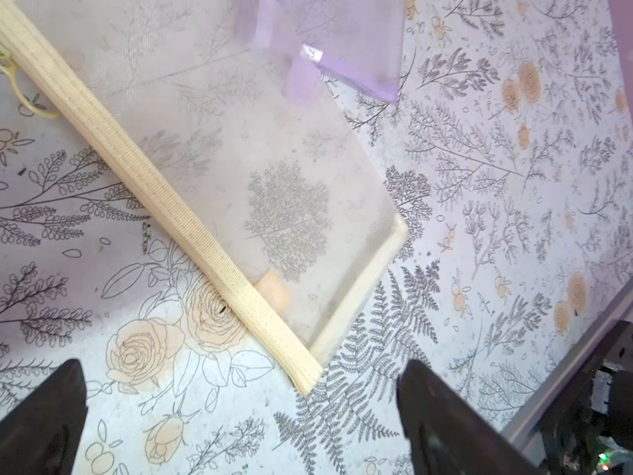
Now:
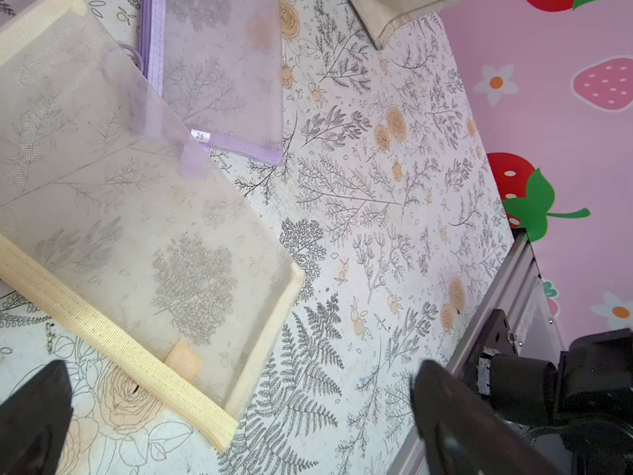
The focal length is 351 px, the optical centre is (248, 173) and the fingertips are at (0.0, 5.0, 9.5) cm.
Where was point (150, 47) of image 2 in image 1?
out of view
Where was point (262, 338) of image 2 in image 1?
[355, 289]
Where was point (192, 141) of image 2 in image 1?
[302, 58]
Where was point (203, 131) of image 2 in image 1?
[315, 49]
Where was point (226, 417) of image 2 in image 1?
[311, 360]
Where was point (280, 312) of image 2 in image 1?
[376, 266]
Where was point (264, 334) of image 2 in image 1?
[357, 285]
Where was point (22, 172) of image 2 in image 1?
[130, 64]
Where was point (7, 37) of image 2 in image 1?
out of view
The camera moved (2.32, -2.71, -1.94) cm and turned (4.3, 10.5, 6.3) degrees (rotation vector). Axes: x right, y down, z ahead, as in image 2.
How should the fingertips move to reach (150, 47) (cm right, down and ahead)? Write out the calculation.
Same point in image 1: out of view, so can't triangulate
Depth by eye: about 21.9 cm
Right of the camera: about -6.1 cm
Down from the camera: about -7.3 cm
From the fingertips = (right, down, depth) - fingertips = (-6.1, -7.3, 21.9) - (0.0, 5.0, 9.5) = (-6.1, -12.3, 12.4) cm
If I closed now, would that point be between the fingertips? no
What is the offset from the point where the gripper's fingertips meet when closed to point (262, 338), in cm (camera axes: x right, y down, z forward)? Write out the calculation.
Same point in image 1: (355, 289)
Lens distortion: small
Corrected for the turn = (355, 289) rotated by (-4.3, -10.5, -6.3) degrees = (303, 305)
Parallax in x = 303 - 262 = 41 px
Pixels from centre = 303 - 248 = 55 px
Depth = (focal length * move right - pixels from centre * move ahead) / parallax = (351 * 2.32 - 55 * (-1.94)) / 41 = (814.32 - (-106.7)) / 41 = 921.02 / 41 = 22.5 cm
Right of the camera: about 1.0 cm
Down from the camera: about 9.9 cm
From the fingertips = (right, down, depth) - fingertips = (1.0, 9.9, 22.5) - (0.0, 5.0, 9.5) = (1.0, 4.9, 13.0) cm
If I closed now, would that point be between the fingertips? no
